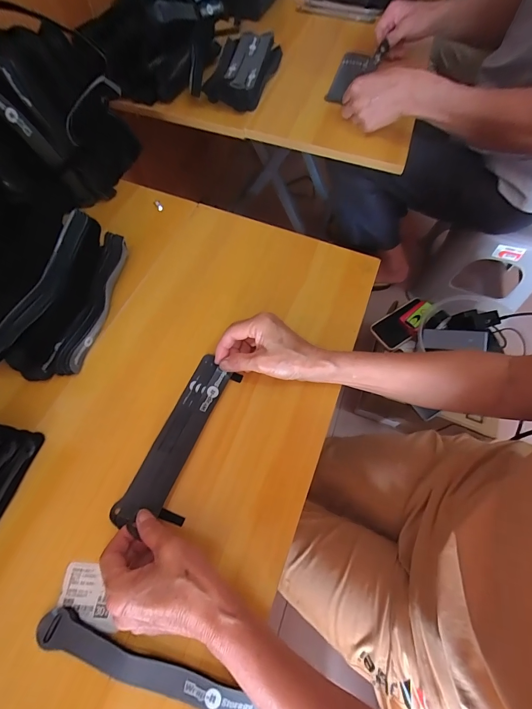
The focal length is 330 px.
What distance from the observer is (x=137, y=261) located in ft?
1.609

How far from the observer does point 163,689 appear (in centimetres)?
25.9

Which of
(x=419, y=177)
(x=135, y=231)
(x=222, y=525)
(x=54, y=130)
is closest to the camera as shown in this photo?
(x=222, y=525)

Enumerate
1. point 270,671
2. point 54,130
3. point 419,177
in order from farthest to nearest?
point 419,177
point 54,130
point 270,671

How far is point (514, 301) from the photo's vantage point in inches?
35.36

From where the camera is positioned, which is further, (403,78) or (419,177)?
(419,177)

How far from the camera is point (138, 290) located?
47.5cm

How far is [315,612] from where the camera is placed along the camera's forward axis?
40.0 cm

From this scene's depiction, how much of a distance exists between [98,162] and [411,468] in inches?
24.83

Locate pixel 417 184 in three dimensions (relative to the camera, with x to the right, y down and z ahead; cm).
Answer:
(33.4, -37.2, 72.0)

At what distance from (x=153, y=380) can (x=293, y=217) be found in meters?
0.740

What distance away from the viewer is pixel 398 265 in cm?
97.9

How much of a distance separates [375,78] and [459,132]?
165 mm

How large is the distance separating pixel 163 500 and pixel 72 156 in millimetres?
455

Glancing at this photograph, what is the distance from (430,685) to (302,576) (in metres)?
0.153

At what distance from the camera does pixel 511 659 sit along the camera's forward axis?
0.738 feet

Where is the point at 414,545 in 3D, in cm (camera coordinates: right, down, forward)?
(18.0, 23.1, 39.7)

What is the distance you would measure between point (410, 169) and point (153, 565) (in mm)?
811

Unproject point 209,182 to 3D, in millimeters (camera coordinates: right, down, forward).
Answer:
(-148, -450, 860)

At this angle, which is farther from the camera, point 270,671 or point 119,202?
point 119,202

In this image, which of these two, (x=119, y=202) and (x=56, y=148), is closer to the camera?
(x=56, y=148)

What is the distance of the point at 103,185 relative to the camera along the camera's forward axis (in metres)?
0.503

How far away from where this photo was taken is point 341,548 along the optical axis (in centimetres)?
42.3
